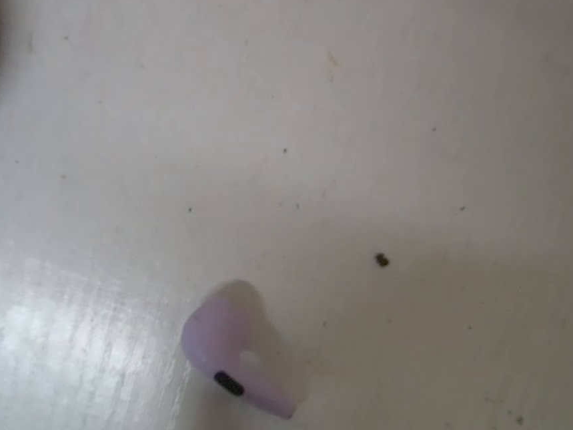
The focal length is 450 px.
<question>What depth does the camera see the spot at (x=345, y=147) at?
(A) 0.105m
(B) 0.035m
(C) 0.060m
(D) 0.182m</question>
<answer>(A)</answer>
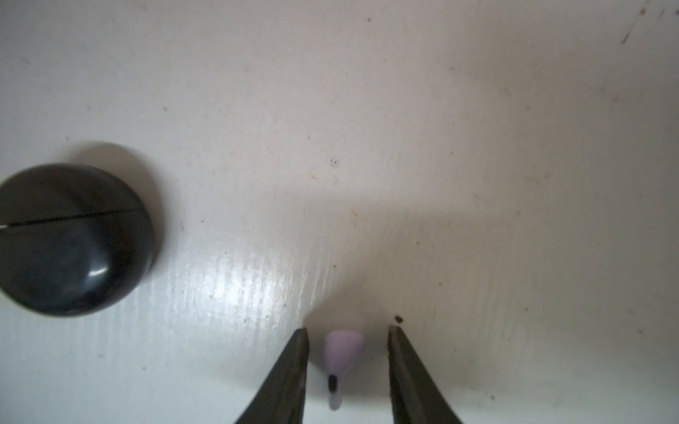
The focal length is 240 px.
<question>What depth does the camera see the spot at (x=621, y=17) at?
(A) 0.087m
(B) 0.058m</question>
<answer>(A)</answer>
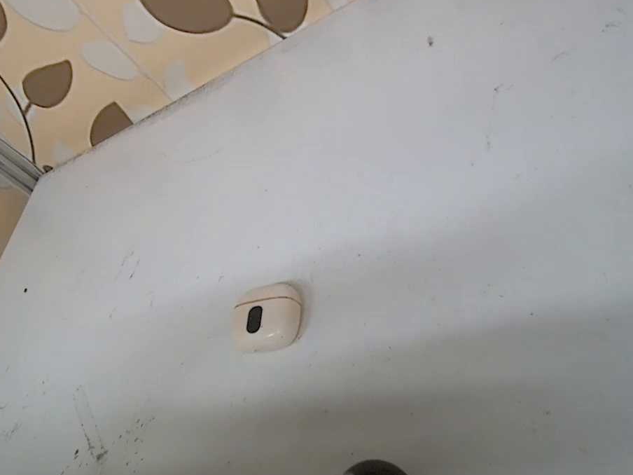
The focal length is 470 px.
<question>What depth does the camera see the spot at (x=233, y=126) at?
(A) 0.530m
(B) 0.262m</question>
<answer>(A)</answer>
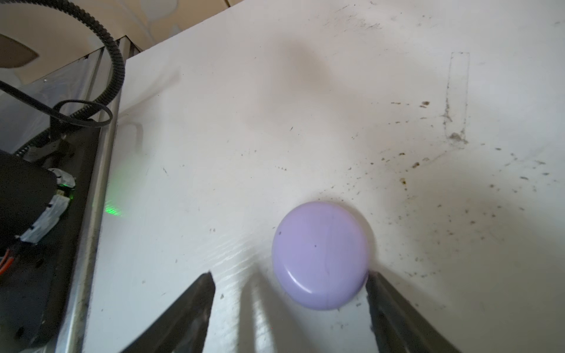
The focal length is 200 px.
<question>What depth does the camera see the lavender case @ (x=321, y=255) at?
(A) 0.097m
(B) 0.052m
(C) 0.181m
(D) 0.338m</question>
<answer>(A)</answer>
